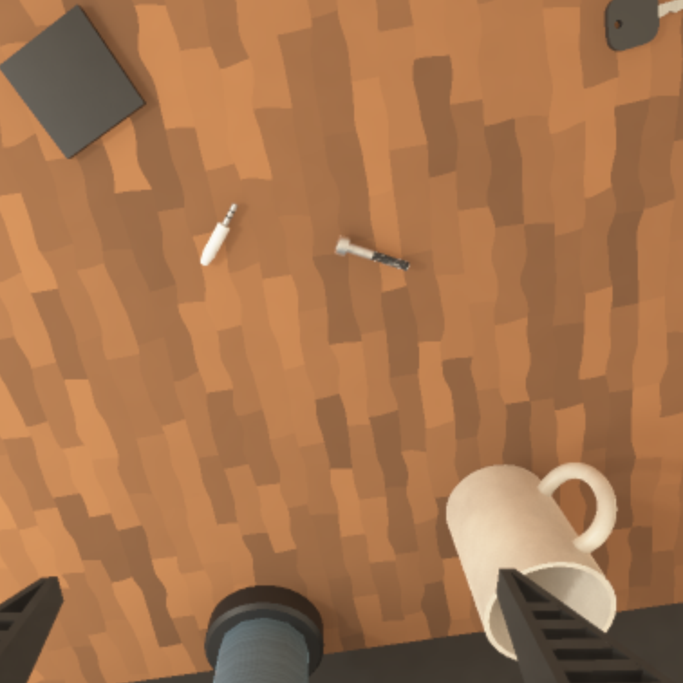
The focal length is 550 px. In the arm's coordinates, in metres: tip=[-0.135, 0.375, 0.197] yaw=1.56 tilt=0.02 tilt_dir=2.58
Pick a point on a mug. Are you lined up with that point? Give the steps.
Mug: pixel (528, 539)
Spot straight below the gripper: (302, 296)
Offset right in the picture ≈ 0.126 m
Offset up in the picture ≈ -0.124 m
Picture right, in the arm's axes = (cos(yaw), sin(yaw)) = (cos(1.56), sin(1.56)) = (0.011, 1.000)
Picture up, in the arm's axes = (-sin(yaw), cos(yaw)) = (-1.000, 0.011)
Move = offset right · picture right + offset up · picture up = 0.126 · (0.011, 1.000) + (-0.124) · (-1.000, 0.011) = (0.125, 0.125) m
Target = tip + move = (-0.135, 0.375) + (0.125, 0.125) = (-0.010, 0.500) m
Length of the move = √(0.125² + 0.125²) = 0.177 m
Lined up (within 0.02 m)? 0.177 ≥ 0.02, so no
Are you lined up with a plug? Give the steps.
Plug: pixel (217, 237)
Spot straight below the gripper: (302, 296)
Offset right in the picture ≈ -0.047 m
Offset up in the picture ≈ 0.037 m
Picture right, in the arm's axes = (cos(yaw), sin(yaw)) = (cos(1.56), sin(1.56)) = (0.011, 1.000)
Picture up, in the arm's axes = (-sin(yaw), cos(yaw)) = (-1.000, 0.011)
Move = offset right · picture right + offset up · picture up = -0.047 · (0.011, 1.000) + 0.037 · (-1.000, 0.011) = (-0.038, -0.047) m
Target = tip + move = (-0.135, 0.375) + (-0.038, -0.047) = (-0.173, 0.328) m
Length of the move = √((-0.038)² + (-0.047)²) = 0.060 m
Lined up (within 0.02 m)? 0.060 ≥ 0.02, so no
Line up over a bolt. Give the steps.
Bolt: pixel (367, 253)
Spot straight below the gripper: (302, 296)
Offset right in the picture ≈ 0.039 m
Offset up in the picture ≈ 0.027 m
Picture right, in the arm's axes = (cos(yaw), sin(yaw)) = (cos(1.56), sin(1.56)) = (0.011, 1.000)
Picture up, in the arm's axes = (-sin(yaw), cos(yaw)) = (-1.000, 0.011)
Move = offset right · picture right + offset up · picture up = 0.039 · (0.011, 1.000) + 0.027 · (-1.000, 0.011) = (-0.027, 0.039) m
Target = tip + move = (-0.135, 0.375) + (-0.027, 0.039) = (-0.162, 0.414) m
Length of the move = √((-0.027)² + 0.039²) = 0.047 m
Lined up before the move (within 0.02 m)? 0.047 ≥ 0.02, so no
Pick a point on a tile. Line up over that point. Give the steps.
Tile: pixel (73, 82)
Spot straight below the gripper: (302, 296)
Offset right in the picture ≈ -0.116 m
Offset up in the picture ≈ 0.118 m
Picture right, in the arm's axes = (cos(yaw), sin(yaw)) = (cos(1.56), sin(1.56)) = (0.011, 1.000)
Picture up, in the arm's axes = (-sin(yaw), cos(yaw)) = (-1.000, 0.011)
Move = offset right · picture right + offset up · picture up = -0.116 · (0.011, 1.000) + 0.118 · (-1.000, 0.011) = (-0.119, -0.115) m
Target = tip + move = (-0.135, 0.375) + (-0.119, -0.115) = (-0.254, 0.260) m
Length of the move = √((-0.119)² + (-0.115)²) = 0.165 m
Lined up before the move (within 0.02 m)? 0.165 ≥ 0.02, so no
